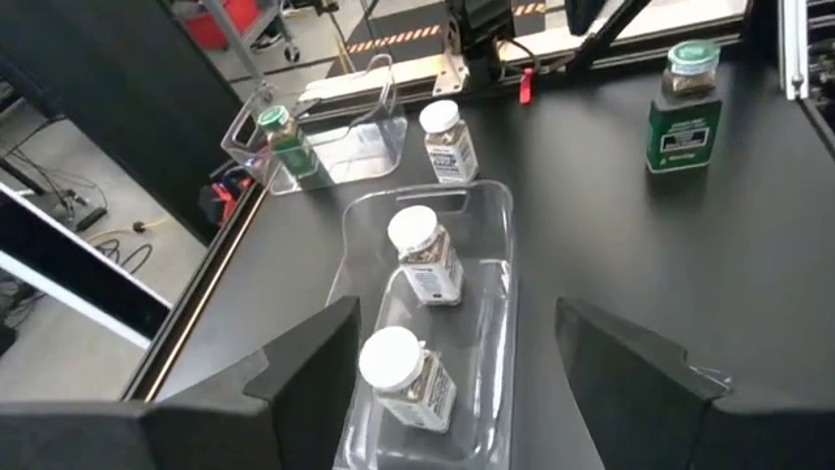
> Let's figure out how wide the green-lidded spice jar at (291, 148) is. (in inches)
2.1 in
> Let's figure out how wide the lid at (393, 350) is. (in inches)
1.8 in
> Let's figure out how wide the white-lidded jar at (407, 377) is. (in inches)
2.1 in
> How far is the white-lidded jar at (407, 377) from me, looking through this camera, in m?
0.290 m
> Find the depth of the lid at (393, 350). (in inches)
11.9 in
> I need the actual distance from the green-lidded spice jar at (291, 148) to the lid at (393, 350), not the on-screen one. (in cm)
40.8 cm
